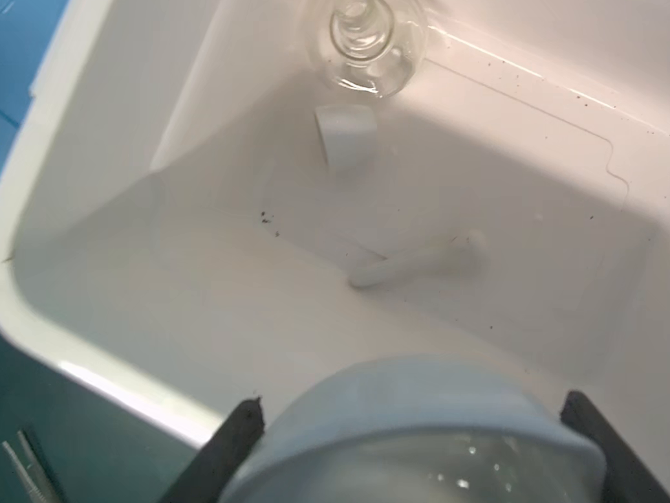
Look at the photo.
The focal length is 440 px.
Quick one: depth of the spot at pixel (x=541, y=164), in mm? 281 mm.
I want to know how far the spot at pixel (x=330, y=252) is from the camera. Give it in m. Approximately 0.322 m.
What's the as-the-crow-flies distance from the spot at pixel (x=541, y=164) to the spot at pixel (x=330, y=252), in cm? About 16.1 cm, straight-line.
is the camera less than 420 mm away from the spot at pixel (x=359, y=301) Yes.
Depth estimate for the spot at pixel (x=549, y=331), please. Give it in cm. Somewhere near 29.3 cm.
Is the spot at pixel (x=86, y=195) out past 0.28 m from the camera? No.
